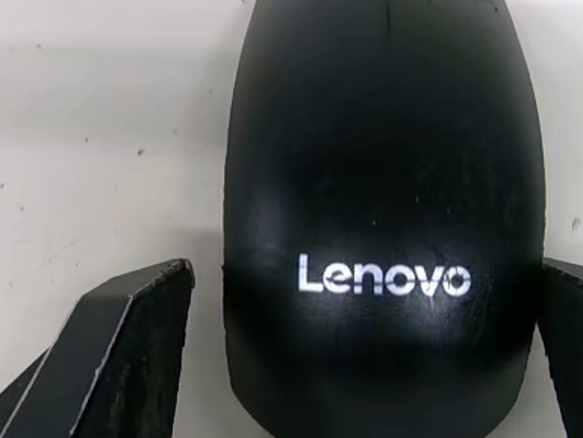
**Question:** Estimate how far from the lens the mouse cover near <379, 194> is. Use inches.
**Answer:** 3.7 inches.

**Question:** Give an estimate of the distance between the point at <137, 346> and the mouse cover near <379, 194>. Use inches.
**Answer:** Close to 1.7 inches.

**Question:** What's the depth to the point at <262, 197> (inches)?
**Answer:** Approximately 3.8 inches.

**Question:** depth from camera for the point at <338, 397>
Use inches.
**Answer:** I'd say 3.5 inches.

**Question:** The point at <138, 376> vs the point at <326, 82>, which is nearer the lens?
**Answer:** Pretty sure it's the point at <138, 376>.

